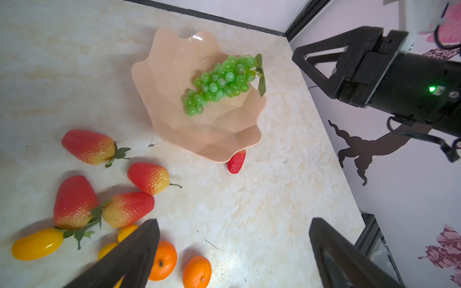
I want to know the distance between the gripper fingertips and the small strawberry at (x=149, y=176). [cm] Roughly is fine. 18
left or right for the fruit bowl at (x=213, y=134) left
Along the viewing direction, how far away is the fruit bowl at (x=213, y=134) in cm? Roughly is fine. 33
